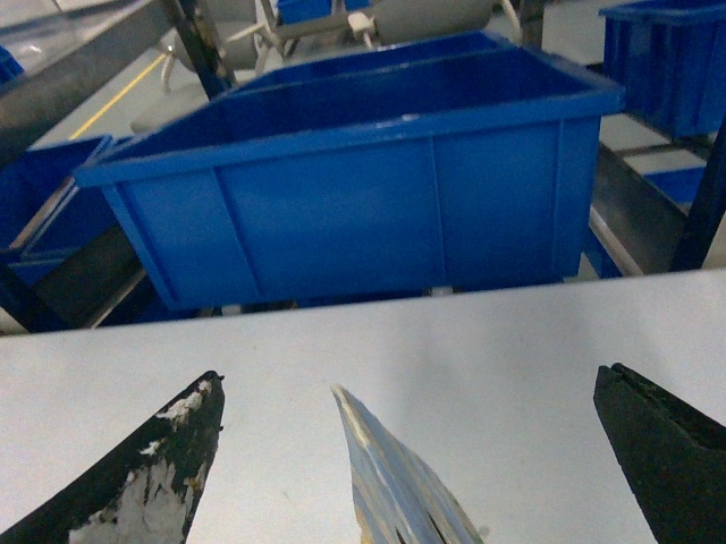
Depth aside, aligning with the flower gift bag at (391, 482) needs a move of 0.4 cm left and 4.1 cm down.
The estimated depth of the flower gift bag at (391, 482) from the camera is 12.5 cm.
